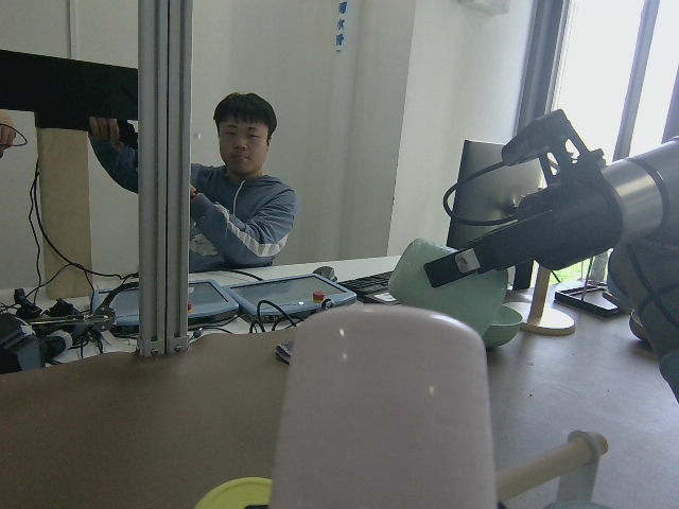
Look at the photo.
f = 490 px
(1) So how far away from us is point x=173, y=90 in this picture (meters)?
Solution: Roughly 0.645 meters
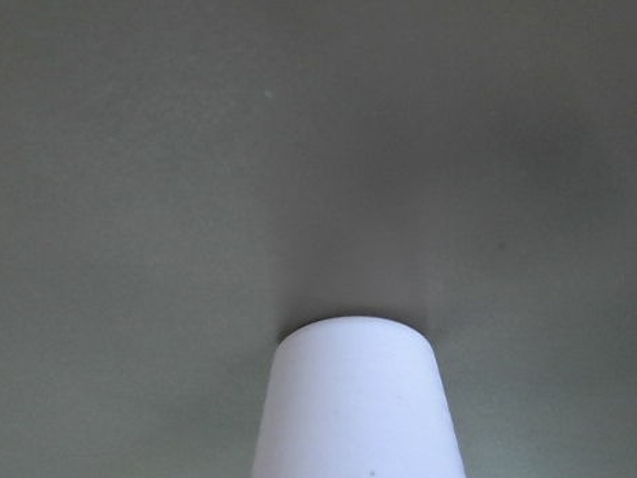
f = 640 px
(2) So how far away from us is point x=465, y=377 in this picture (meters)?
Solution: Roughly 0.254 meters
